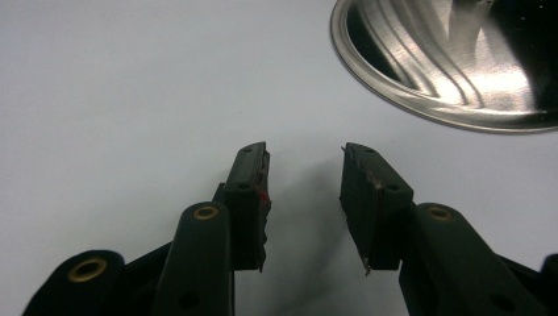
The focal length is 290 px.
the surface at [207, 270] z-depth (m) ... 0.05
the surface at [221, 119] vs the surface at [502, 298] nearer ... surface at [502, 298]
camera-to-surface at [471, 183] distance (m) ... 0.11
